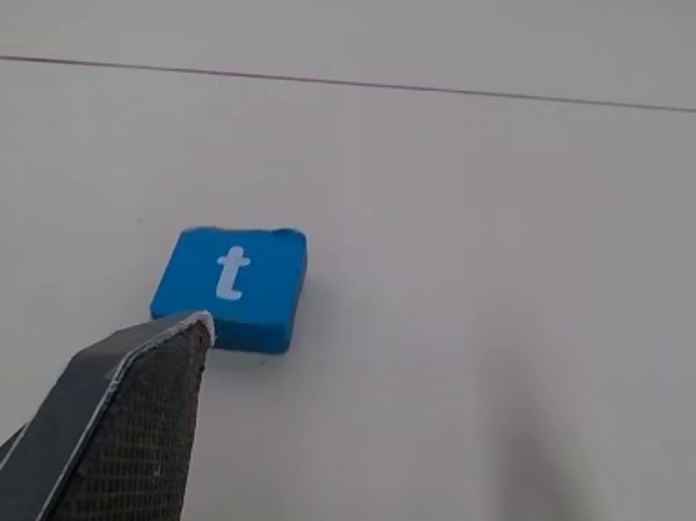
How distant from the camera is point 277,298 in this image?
0.156 m

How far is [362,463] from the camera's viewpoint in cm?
13.5

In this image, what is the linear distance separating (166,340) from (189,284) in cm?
7.4

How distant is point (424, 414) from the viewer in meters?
0.146

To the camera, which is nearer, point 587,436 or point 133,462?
point 133,462

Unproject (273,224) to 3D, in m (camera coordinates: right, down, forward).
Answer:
(-0.019, -0.009, 0.188)

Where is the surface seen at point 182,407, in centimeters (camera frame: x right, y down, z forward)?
(-2.1, 1.8, 8.9)

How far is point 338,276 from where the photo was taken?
175 millimetres

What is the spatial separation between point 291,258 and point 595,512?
0.083m

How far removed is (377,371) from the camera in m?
0.154

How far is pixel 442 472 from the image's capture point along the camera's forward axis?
0.135 m

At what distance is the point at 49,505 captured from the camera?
57mm

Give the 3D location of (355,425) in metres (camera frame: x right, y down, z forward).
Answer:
(0.001, 0.033, 0.142)

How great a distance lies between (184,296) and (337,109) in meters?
0.103

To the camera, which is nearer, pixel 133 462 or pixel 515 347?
pixel 133 462

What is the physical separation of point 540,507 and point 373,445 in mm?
33

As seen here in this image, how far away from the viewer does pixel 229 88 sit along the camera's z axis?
24.2 centimetres

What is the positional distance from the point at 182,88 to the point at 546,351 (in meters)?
0.149

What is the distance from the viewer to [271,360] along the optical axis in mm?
154

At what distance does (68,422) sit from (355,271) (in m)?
0.115
